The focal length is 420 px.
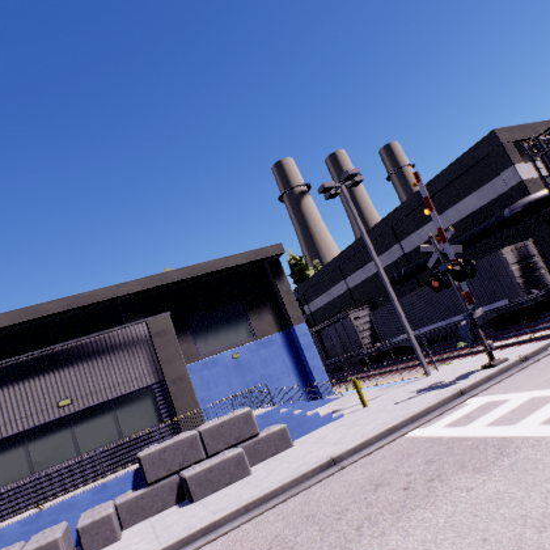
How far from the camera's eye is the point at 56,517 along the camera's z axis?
40.8 ft

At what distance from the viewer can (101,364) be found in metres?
15.9

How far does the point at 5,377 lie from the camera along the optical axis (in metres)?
14.7

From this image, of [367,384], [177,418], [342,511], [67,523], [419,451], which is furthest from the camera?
[367,384]

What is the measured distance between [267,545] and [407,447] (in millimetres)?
4406

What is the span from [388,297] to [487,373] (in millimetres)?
23458

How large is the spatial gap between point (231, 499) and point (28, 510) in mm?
7767

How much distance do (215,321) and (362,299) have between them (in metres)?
18.4

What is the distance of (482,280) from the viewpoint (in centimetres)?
2284

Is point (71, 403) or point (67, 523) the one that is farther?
point (71, 403)

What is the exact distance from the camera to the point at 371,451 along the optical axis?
36.4 feet

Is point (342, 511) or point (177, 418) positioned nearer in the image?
point (342, 511)

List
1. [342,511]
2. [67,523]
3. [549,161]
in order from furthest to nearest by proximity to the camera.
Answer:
[549,161] > [67,523] > [342,511]

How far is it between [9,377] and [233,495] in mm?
9344

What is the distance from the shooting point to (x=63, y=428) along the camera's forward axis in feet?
48.7

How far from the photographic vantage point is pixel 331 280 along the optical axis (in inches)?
1744

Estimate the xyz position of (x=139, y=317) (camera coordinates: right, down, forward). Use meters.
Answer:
(-8.04, 2.59, 24.62)

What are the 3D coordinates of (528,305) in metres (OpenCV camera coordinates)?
(12.62, 1.60, 21.09)

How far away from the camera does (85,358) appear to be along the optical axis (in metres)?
15.8

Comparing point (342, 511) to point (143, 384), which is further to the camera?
point (143, 384)

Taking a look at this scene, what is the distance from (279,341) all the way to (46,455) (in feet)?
51.8

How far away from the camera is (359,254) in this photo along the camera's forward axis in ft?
129

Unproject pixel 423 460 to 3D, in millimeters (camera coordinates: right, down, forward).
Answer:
(3203, 4029, 9036)
